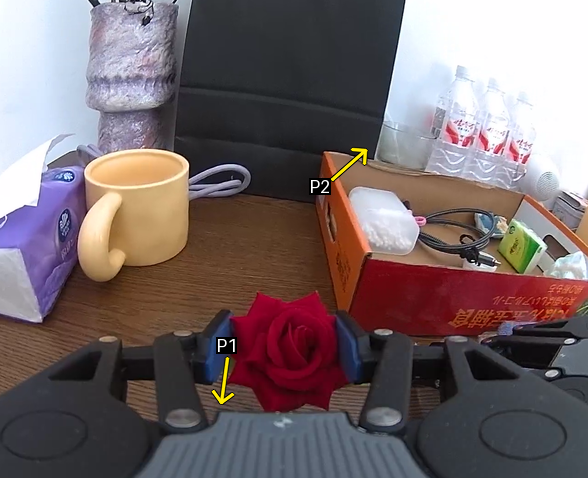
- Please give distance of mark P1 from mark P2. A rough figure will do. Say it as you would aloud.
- Thirty-three centimetres
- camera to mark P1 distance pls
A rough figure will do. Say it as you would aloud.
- Eighteen centimetres
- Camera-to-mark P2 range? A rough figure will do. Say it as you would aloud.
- Forty-one centimetres
